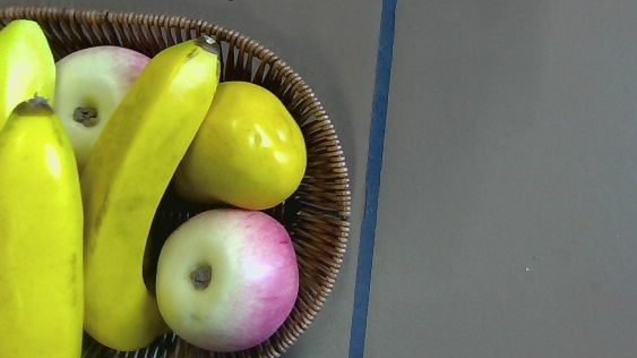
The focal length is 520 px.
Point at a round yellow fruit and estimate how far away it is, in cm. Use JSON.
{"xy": [242, 144], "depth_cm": 28.2}
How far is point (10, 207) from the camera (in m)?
0.222
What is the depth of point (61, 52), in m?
0.339
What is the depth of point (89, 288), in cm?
26.7
